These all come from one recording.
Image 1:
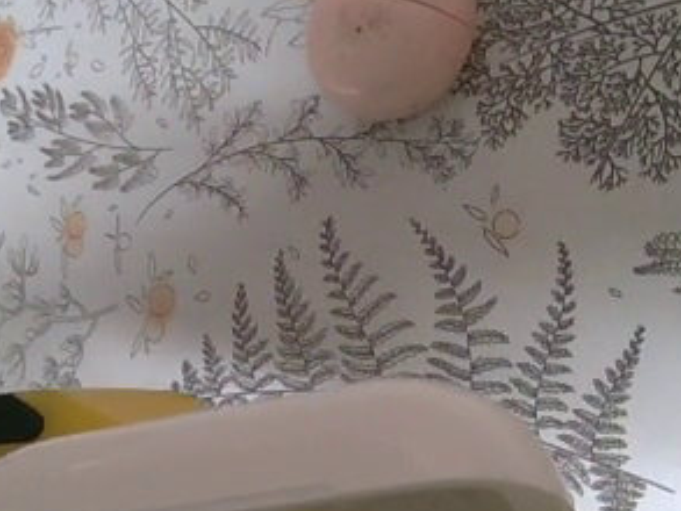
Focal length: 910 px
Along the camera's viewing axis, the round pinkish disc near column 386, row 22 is 24.3 cm out.
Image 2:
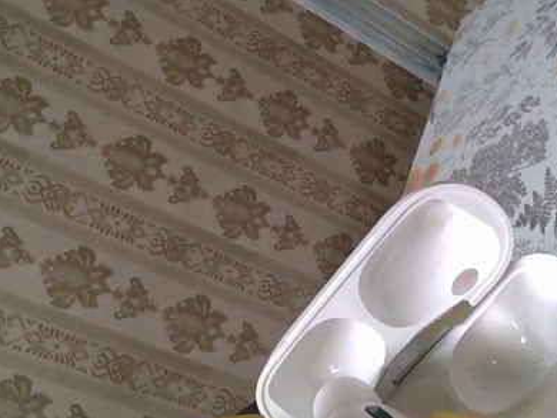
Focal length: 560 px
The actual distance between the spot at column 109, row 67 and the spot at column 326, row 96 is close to 27.0 cm.
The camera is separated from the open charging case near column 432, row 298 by 9.5 cm.
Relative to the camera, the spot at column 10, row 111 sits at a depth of 62.7 cm.
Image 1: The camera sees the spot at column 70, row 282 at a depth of 33.7 cm.
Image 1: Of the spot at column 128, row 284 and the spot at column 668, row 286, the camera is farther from the spot at column 128, row 284.
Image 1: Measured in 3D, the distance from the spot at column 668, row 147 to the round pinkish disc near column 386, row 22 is 7.7 cm.
